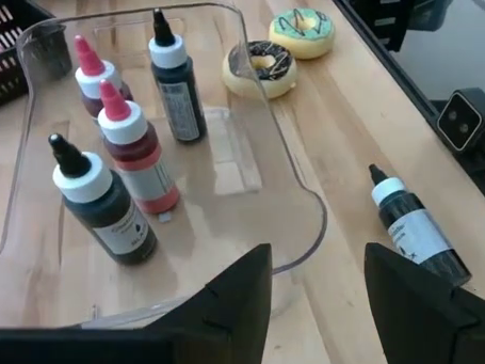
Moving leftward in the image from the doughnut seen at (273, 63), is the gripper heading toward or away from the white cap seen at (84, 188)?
Toward.

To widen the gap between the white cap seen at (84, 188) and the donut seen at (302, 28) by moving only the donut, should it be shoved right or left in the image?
Right.

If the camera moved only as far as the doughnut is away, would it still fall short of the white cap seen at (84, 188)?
No.

